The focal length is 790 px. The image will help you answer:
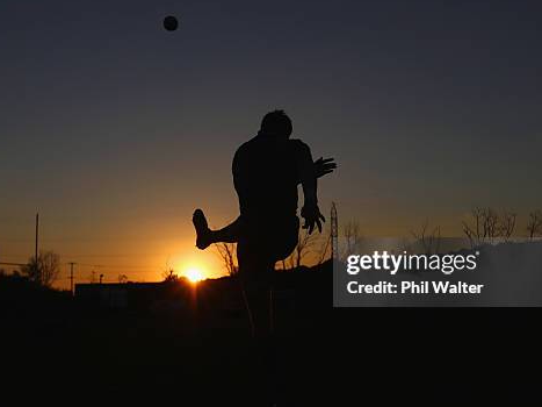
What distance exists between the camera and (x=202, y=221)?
19.6ft

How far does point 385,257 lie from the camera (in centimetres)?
4706

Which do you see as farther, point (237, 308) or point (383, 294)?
point (383, 294)

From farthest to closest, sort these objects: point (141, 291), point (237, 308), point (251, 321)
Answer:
1. point (141, 291)
2. point (237, 308)
3. point (251, 321)

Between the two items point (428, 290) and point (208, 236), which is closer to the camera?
point (208, 236)

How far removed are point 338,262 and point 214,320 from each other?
2580 centimetres

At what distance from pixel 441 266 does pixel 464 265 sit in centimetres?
372

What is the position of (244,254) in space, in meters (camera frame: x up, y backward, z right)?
(-0.35, -5.57, -0.19)

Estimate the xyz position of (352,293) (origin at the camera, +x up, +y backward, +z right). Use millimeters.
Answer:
(-5447, -48243, 4921)

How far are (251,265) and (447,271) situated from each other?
43667mm

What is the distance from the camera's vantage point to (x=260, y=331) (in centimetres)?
533

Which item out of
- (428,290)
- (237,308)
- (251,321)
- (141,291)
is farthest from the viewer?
(141,291)

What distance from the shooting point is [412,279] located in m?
45.9

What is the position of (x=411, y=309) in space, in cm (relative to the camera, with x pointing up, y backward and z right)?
(-246, -1843, 325)

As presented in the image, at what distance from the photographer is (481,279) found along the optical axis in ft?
163

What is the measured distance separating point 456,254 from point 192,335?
43846mm

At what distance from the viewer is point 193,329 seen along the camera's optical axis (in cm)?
1685

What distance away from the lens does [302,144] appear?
5.57 m

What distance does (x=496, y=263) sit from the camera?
164ft

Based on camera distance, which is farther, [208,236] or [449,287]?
[449,287]

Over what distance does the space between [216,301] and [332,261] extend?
1505cm

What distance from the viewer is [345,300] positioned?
4380 centimetres

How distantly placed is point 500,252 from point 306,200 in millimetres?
48495
